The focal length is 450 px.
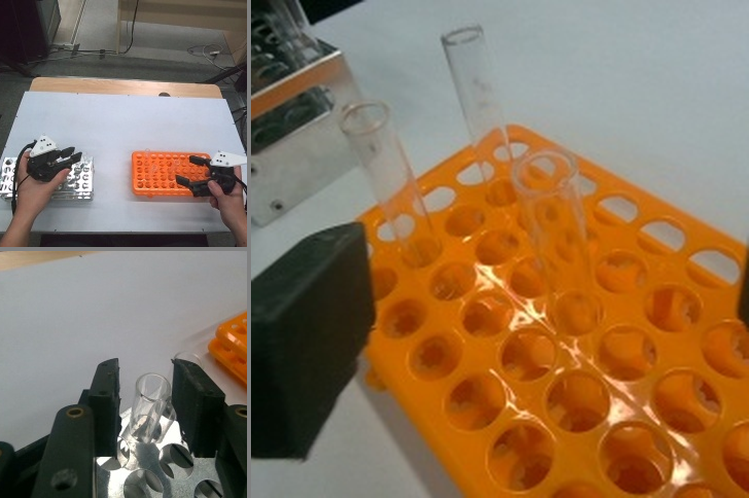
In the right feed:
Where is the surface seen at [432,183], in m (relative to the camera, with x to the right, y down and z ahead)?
(-0.031, -0.031, 0.215)

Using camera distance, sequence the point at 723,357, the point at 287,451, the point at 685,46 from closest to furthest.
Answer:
1. the point at 287,451
2. the point at 723,357
3. the point at 685,46

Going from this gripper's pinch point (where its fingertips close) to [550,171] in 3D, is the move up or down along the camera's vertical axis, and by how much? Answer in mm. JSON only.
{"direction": "up", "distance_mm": 25}

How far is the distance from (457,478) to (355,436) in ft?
0.274

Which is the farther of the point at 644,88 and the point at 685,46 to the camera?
the point at 685,46

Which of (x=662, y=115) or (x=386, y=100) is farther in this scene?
(x=386, y=100)

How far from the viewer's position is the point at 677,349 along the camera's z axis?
0.137 metres

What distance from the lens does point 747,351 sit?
0.134 m

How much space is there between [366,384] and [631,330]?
0.419 ft

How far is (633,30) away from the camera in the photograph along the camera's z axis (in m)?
0.372

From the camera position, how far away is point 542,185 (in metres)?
0.107

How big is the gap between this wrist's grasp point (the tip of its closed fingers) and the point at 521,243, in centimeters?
6.8

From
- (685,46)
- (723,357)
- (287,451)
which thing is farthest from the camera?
(685,46)

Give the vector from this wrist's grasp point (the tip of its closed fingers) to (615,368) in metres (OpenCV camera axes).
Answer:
(0.021, 0.031, 0.028)

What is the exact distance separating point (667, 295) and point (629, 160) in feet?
0.450

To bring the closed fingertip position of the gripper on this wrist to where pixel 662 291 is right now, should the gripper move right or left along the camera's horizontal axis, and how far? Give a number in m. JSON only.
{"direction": "right", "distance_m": 0.041}

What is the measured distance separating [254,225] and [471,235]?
19.2 cm

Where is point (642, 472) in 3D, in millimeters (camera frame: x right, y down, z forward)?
(39, 61, 121)

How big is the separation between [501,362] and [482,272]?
3.9 centimetres

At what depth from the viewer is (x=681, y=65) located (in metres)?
0.323

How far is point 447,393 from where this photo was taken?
14.5 centimetres

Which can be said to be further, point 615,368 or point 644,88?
point 644,88

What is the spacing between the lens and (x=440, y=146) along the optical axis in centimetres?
32.0

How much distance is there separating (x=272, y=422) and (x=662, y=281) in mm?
126

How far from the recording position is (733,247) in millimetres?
157

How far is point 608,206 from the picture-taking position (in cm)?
19.0

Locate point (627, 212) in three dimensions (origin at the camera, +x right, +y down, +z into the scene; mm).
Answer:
(54, -15, 186)
